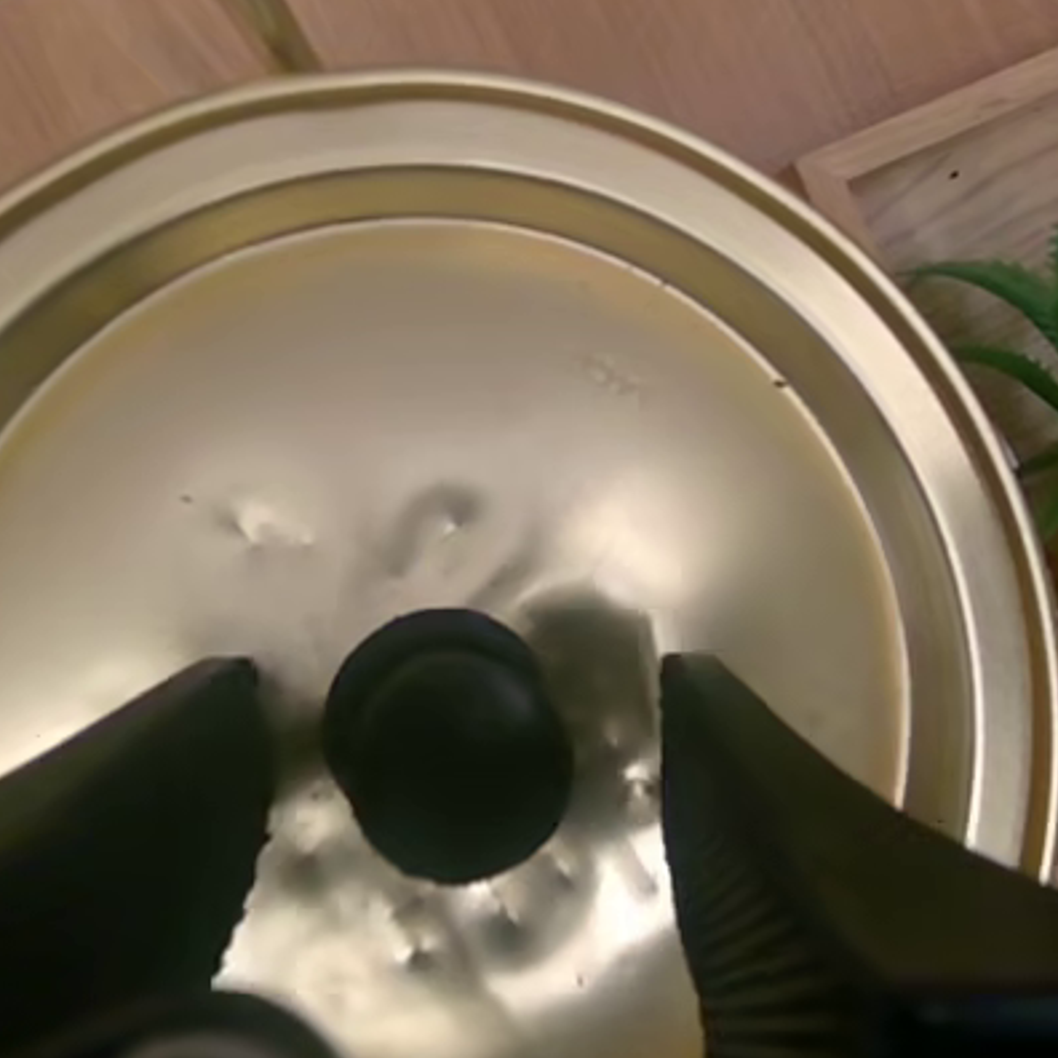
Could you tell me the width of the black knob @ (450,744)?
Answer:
roughly 2.4 cm
